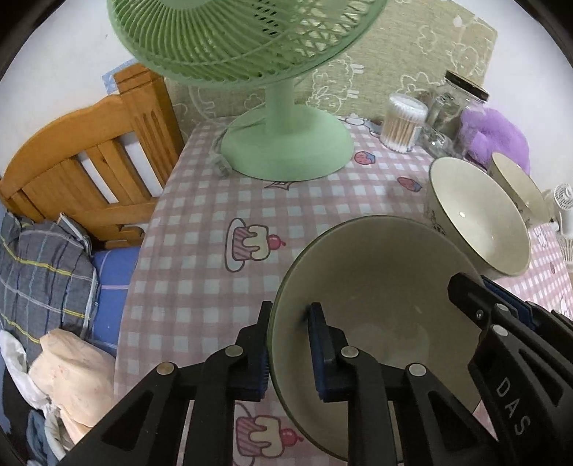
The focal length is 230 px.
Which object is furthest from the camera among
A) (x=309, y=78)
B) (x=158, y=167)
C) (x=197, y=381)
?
(x=158, y=167)

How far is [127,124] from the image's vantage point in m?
0.289

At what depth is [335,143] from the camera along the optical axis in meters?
0.255

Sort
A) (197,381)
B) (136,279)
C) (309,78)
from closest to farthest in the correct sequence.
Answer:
(197,381)
(136,279)
(309,78)

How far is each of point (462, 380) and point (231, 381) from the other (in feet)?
0.411

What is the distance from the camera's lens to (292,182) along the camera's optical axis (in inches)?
9.39

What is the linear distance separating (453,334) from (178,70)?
0.269 meters

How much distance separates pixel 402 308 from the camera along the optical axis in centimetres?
13.1

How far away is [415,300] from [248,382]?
4.68 inches

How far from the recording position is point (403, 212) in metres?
0.216

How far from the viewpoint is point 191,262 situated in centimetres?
18.3

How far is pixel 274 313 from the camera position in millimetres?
88

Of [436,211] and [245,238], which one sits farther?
[245,238]

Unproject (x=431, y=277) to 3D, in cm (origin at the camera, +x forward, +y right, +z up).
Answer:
(11.9, 9.1, -2.7)

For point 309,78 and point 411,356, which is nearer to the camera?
point 411,356

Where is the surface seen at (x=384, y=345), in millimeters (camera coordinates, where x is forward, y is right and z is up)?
(129, 67, -76)

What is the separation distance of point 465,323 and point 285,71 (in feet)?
0.683

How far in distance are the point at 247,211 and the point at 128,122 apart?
1.000ft

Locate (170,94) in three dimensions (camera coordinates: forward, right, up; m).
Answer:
(0.296, -0.197, 0.241)

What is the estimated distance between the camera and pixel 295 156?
238 millimetres

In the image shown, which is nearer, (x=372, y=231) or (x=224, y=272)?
(x=372, y=231)

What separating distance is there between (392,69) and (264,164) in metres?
0.270

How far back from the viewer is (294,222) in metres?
0.208
